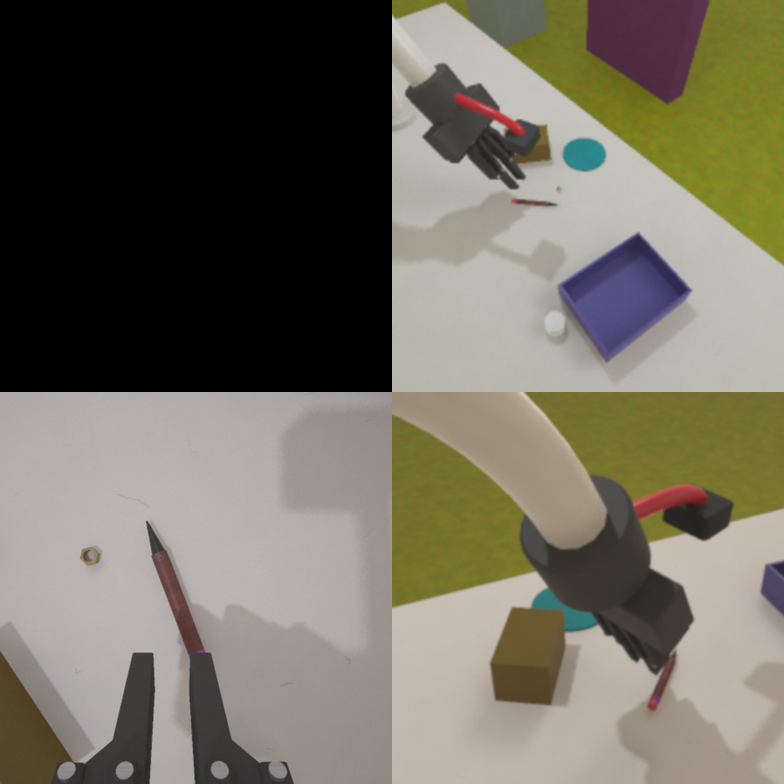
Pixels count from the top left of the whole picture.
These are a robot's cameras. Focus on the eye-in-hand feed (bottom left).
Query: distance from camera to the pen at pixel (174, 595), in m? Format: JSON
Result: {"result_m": 0.171}
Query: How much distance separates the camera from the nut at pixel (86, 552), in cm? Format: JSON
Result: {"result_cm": 17.8}
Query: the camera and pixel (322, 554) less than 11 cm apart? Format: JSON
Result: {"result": false}
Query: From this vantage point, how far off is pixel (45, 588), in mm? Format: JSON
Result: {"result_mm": 181}
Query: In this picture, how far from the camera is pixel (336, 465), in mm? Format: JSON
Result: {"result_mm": 179}
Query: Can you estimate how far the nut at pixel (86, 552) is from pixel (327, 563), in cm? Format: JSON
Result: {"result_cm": 13.7}
